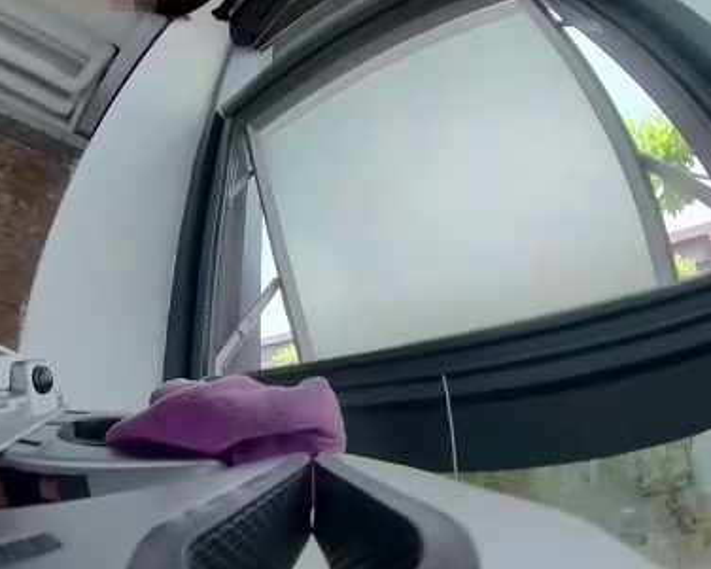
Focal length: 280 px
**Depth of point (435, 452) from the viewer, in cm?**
Around 24.9 centimeters.

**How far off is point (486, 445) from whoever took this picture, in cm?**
Around 23.3 centimeters.

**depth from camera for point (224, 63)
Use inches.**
Around 32.8 inches.

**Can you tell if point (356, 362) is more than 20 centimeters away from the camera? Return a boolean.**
True

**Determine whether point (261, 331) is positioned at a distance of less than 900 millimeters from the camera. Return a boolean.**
True

